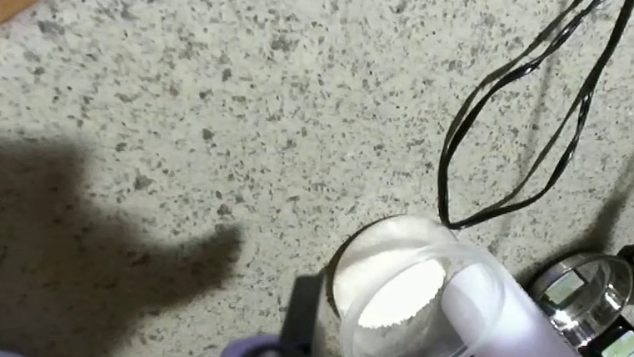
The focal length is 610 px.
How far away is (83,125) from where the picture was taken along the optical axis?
37.8 cm

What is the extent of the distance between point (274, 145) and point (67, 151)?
12.6 centimetres

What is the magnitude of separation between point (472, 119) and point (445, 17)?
85 millimetres

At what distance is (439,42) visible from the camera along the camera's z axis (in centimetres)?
42.0

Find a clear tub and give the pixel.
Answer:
(417, 343)

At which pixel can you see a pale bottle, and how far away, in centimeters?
(534,351), 46.2 centimeters

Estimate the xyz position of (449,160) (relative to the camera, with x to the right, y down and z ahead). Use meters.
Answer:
(0.103, -0.014, 0.471)

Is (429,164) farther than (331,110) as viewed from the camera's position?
Yes

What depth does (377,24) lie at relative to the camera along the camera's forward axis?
1.314 ft

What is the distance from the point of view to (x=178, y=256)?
444mm

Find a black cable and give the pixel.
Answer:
(546, 179)

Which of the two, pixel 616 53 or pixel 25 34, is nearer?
pixel 25 34

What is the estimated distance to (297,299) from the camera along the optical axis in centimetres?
14.1

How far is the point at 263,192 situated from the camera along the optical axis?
1.440 feet

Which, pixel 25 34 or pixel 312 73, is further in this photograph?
pixel 312 73

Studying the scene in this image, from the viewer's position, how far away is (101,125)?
38.1 cm

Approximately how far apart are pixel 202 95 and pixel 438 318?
0.995ft

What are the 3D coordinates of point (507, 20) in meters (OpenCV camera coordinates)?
(0.134, -0.110, 0.426)

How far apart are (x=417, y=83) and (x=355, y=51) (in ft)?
0.180

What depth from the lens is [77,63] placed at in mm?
360
